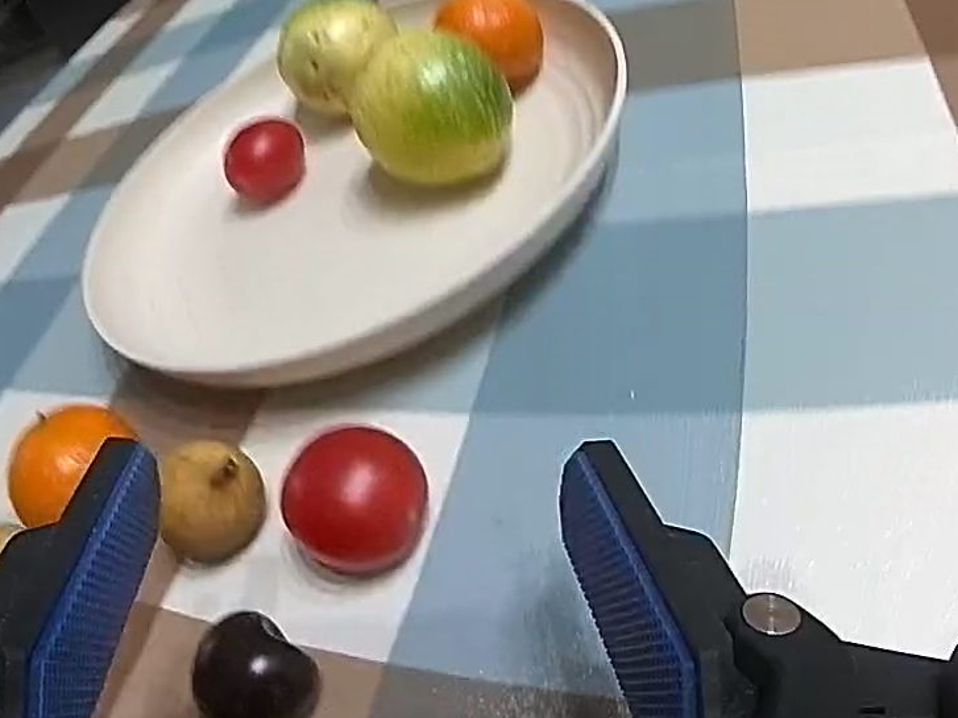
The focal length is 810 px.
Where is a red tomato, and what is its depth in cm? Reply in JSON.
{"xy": [356, 497], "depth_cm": 16.1}
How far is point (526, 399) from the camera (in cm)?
19.1
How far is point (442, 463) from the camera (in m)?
0.188
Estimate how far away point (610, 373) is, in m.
0.185
